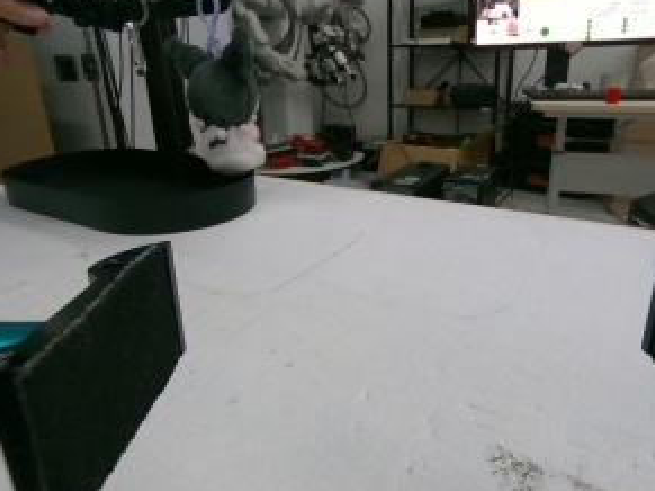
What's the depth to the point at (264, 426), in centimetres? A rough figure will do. The point at (264, 426) sits about 19 centimetres away.
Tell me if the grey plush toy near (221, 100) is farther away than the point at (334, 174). nope
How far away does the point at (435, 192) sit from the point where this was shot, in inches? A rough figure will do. Roughly 70 inches.
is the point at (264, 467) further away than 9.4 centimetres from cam yep
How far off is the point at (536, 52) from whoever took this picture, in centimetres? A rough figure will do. Approximately 285 centimetres.
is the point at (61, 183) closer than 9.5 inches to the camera nope
